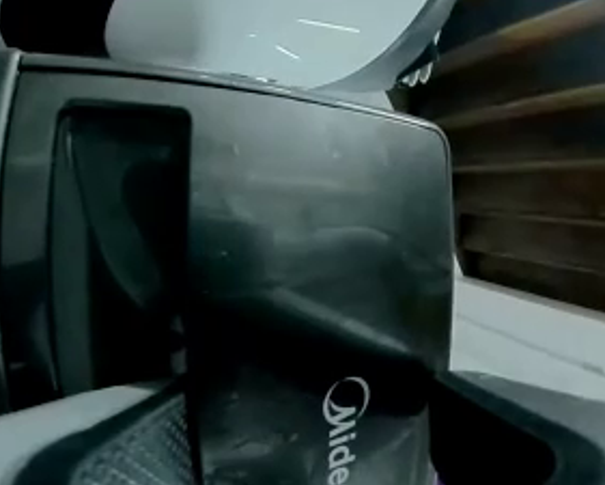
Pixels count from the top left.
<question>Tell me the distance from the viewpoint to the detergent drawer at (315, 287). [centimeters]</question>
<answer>9.1</answer>
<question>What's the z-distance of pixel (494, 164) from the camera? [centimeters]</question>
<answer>136.1</answer>
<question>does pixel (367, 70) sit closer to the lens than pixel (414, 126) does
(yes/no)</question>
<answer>No.</answer>
